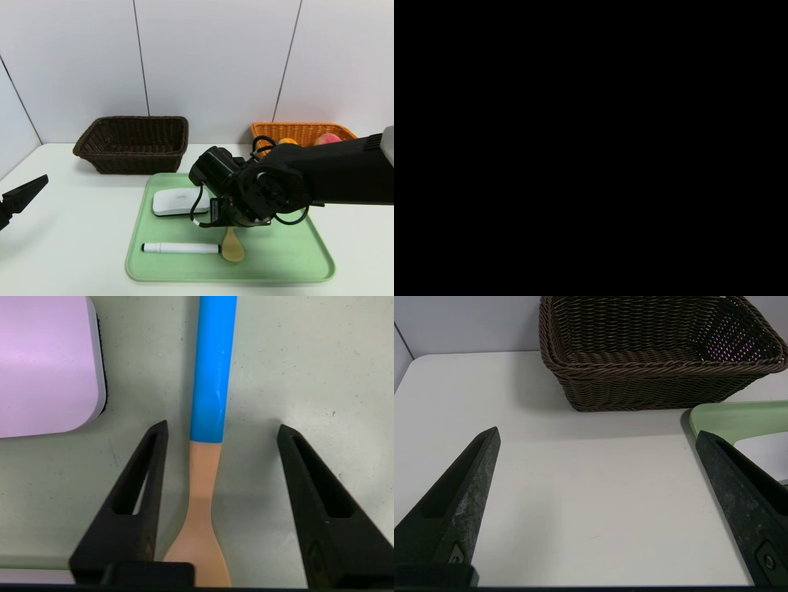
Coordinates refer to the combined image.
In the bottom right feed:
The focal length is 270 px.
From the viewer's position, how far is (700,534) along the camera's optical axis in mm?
280

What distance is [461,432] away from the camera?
1.141 ft

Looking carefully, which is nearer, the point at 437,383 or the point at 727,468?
the point at 727,468

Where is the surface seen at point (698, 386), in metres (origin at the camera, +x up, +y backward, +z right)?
(0.072, -0.342, 0.135)

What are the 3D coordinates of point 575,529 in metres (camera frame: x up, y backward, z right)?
(-0.089, -0.275, -0.017)

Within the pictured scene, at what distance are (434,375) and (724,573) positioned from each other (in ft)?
1.57

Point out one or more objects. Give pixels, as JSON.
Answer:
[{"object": "dark brown basket", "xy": [663, 362]}]

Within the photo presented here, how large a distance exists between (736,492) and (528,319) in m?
0.43

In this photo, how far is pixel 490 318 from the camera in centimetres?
42.1

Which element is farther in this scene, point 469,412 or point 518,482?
point 469,412

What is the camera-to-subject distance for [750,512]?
86 mm

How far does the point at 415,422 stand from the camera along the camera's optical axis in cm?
35.4

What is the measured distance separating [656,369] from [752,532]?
0.23m

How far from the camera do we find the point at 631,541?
271 mm

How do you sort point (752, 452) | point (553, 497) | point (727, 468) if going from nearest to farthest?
point (727, 468), point (553, 497), point (752, 452)

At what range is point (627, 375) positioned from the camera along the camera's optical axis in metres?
0.29

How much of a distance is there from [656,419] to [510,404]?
0.21 meters

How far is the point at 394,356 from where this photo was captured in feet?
1.31
